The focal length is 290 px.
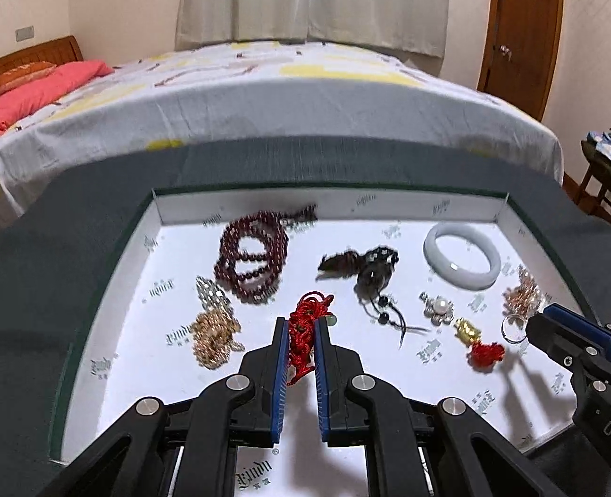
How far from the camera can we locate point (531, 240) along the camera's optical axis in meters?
0.201

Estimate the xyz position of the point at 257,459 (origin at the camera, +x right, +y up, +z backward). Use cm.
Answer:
(-2.2, -9.8, -10.8)

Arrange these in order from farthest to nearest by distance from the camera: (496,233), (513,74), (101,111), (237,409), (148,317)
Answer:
(513,74), (101,111), (496,233), (148,317), (237,409)

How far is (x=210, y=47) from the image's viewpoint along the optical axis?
1.316m

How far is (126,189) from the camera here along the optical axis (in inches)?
11.57

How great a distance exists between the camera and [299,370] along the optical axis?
0.118 metres

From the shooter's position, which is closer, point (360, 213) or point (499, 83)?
point (360, 213)

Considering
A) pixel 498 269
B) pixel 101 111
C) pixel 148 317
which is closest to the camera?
pixel 148 317

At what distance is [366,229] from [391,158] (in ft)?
0.629

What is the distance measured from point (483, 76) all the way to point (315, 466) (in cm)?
234.3

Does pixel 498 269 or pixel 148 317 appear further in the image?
pixel 498 269

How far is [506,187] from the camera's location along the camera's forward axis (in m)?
0.344

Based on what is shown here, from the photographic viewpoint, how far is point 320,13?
1.282m

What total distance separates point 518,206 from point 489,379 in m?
0.169

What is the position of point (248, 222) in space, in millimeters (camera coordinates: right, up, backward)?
(-44, 20, -220)

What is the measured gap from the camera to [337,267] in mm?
190

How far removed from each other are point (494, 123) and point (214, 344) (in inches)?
22.50

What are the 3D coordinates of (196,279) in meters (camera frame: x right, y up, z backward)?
(-0.074, -0.021, -0.189)

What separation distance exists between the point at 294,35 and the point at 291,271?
1704 mm

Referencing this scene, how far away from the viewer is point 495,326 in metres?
0.165

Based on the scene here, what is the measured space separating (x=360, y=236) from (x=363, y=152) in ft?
0.669

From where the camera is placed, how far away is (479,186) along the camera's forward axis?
1.106 ft

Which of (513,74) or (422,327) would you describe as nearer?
(422,327)
